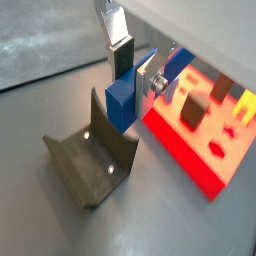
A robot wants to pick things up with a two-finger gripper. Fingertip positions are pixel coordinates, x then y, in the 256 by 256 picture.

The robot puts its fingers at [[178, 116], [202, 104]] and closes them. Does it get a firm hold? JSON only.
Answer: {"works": true}

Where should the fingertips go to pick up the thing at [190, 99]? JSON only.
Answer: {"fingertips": [[179, 102], [208, 122]]}

